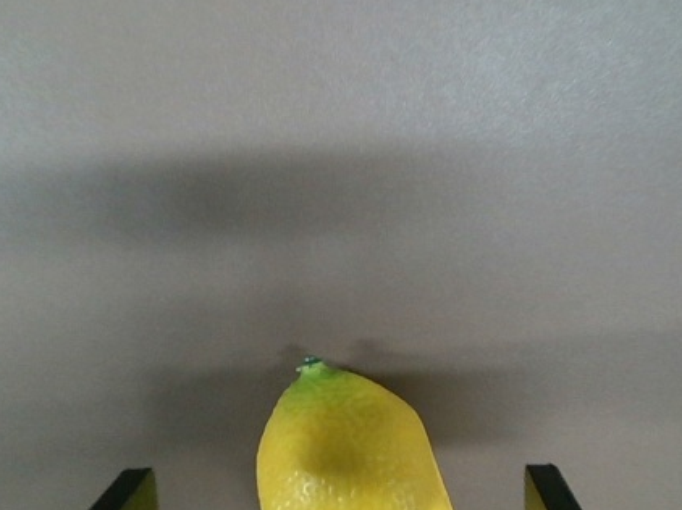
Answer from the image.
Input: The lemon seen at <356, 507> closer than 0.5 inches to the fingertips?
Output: no
